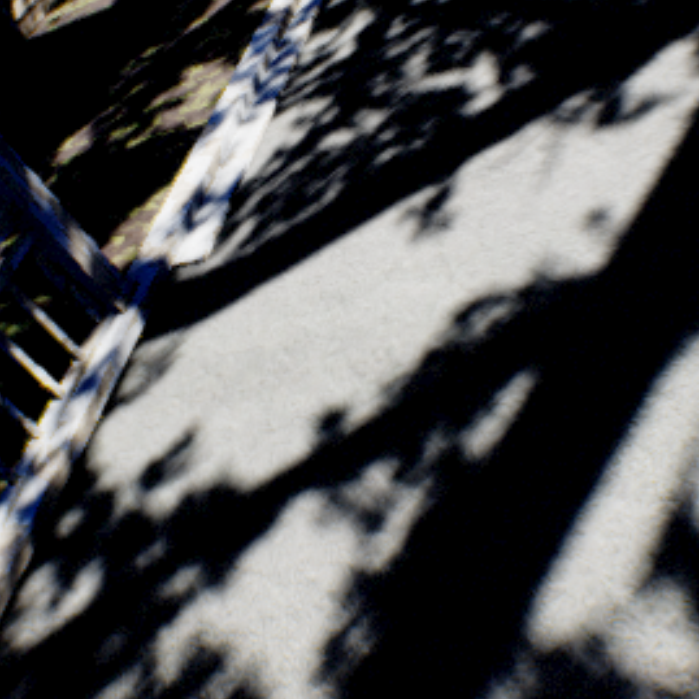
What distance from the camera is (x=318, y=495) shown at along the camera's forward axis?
12.6 feet

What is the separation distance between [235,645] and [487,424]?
135cm

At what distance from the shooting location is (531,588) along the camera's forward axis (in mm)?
3187

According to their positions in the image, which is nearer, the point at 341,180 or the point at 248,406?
the point at 248,406

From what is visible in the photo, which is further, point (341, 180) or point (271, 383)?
point (341, 180)

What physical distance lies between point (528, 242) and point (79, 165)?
449cm

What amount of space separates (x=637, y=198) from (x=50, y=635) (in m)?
3.42

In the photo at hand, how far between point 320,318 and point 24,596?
199cm

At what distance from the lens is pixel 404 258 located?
4.54 metres

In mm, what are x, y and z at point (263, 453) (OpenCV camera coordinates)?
(-420, 466, 4145)

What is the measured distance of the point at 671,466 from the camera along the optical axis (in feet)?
10.5

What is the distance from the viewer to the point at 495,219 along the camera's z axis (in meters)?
4.41

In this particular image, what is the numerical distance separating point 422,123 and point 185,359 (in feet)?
6.95

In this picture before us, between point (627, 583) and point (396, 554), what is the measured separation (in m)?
0.87

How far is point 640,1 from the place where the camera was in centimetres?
502

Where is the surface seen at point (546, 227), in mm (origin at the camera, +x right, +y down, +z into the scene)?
(988, -633, 4203)

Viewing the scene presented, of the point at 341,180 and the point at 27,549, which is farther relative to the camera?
the point at 341,180

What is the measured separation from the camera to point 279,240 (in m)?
5.17

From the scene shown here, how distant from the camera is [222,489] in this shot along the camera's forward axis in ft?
13.5

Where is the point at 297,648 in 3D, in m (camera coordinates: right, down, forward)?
(-0.21, 1.10, 3.46)

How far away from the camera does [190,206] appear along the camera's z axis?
558 cm
